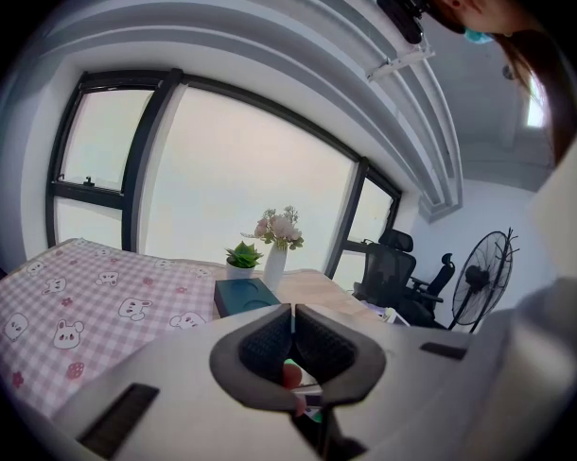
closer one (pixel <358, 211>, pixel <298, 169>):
Pixel <298, 169>.
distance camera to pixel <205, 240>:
0.93 m.
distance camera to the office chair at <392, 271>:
1.11 m.
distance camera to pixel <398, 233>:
1.15 m.
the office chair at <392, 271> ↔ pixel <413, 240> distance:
1.08 m.
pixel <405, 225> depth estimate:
1.53 m.
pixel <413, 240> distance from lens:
1.69 m.
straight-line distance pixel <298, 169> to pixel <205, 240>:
0.87 m.
